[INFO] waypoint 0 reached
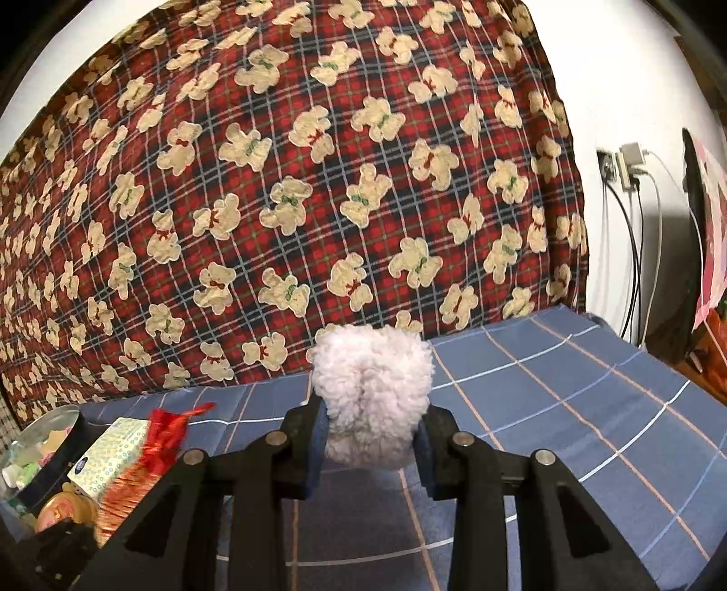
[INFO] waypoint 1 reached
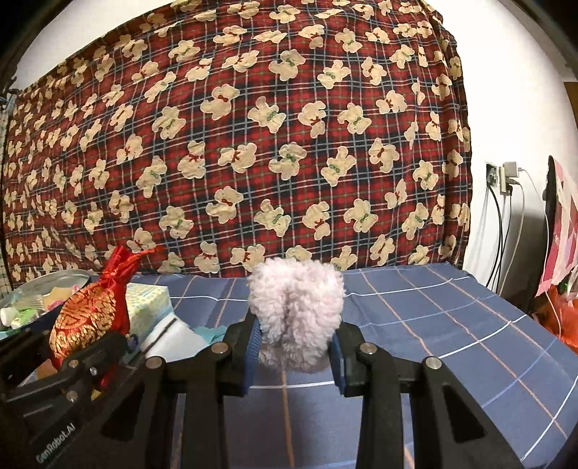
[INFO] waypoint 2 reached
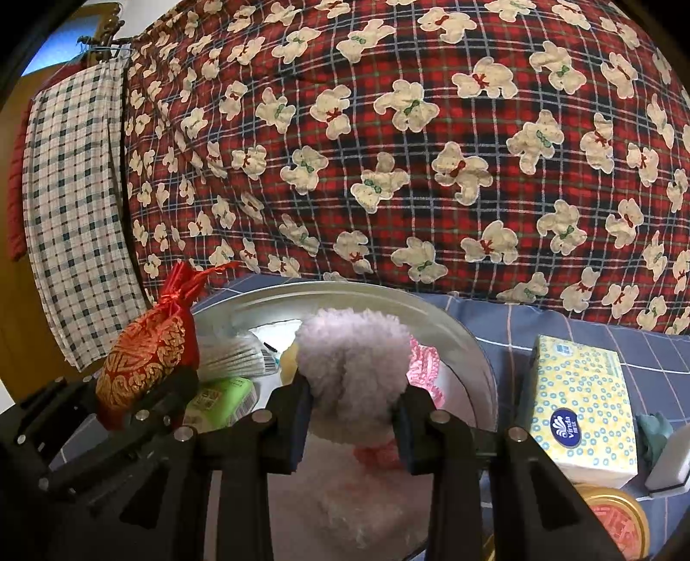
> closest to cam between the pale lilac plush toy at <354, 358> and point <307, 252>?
The pale lilac plush toy at <354, 358>.
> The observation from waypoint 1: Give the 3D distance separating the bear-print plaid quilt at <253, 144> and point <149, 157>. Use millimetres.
Approximately 218 mm.
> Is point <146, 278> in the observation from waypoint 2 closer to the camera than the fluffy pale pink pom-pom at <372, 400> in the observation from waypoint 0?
No.
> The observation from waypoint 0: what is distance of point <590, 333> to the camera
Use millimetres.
Approximately 314 mm.
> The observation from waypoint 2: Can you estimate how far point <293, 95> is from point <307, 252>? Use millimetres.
Approximately 255 mm.
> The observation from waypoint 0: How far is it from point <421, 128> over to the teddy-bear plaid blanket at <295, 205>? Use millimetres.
Approximately 205 mm.
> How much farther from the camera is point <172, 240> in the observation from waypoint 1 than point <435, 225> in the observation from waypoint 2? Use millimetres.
115 mm.
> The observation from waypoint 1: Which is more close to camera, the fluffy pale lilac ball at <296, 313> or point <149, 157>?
The fluffy pale lilac ball at <296, 313>.
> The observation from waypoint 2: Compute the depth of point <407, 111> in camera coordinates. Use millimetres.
Approximately 248 mm.
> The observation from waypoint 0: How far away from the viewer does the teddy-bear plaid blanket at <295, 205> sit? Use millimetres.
Approximately 336 mm.
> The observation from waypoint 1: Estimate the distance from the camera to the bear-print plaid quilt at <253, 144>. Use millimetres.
Approximately 388 mm.
